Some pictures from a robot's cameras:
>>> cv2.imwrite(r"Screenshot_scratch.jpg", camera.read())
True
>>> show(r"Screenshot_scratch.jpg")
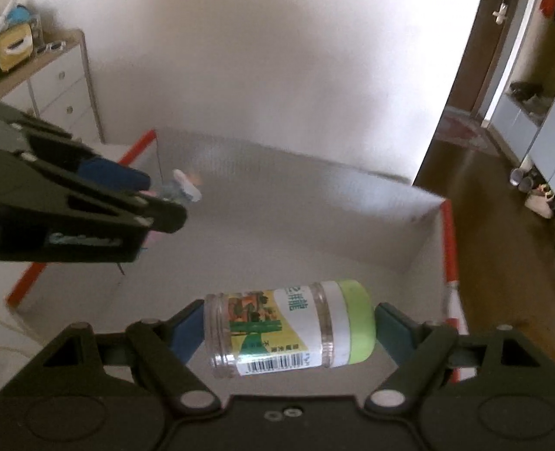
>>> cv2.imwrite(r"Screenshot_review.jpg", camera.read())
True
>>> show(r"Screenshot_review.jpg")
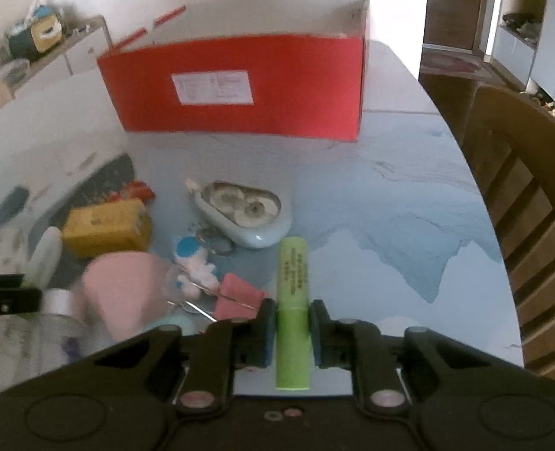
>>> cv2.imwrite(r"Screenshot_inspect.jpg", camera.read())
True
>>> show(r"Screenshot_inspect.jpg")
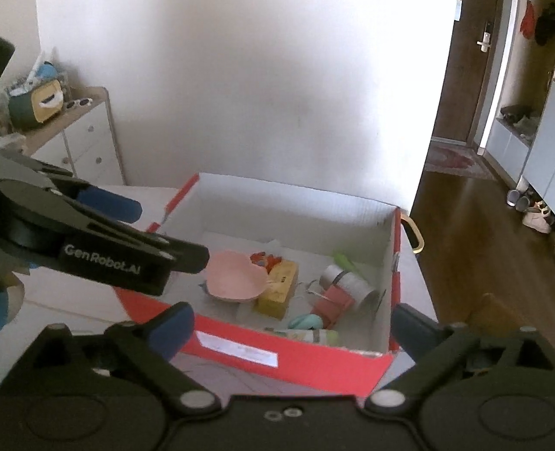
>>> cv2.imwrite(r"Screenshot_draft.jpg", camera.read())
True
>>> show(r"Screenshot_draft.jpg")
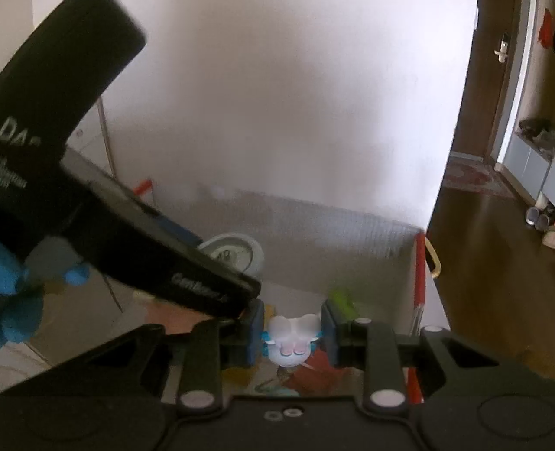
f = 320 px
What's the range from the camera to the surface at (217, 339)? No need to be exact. The depth is 0.09 meters.
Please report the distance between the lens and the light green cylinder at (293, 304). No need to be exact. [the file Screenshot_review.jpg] It's about 0.14 meters away.
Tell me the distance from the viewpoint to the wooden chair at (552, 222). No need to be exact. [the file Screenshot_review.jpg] Its depth is about 0.28 meters.
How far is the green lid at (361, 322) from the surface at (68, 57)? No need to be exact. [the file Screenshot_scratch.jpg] ~1.17 meters
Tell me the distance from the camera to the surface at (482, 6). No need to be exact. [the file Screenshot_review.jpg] Estimated at 1.89 meters.
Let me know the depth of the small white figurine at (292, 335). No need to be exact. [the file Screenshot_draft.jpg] It's about 0.13 meters away.
